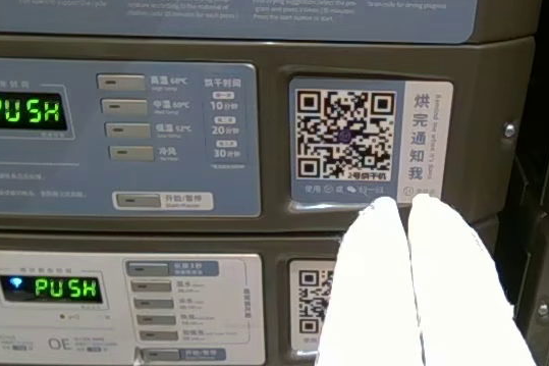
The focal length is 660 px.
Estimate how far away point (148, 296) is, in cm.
47.0
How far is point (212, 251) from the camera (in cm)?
45.4
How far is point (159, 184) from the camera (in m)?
0.421
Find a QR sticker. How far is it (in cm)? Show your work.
Location: (345, 119)
Opposite edges: (294, 133), (394, 137)
Size in pixels = √((394 - 294)² + (137 - 133)²) = 100 px
Actual size ≈ 6.2 cm
Distance from the camera = focal length × actual size / size in pixels = 660 × 6.2 / 100 = 40.9 cm
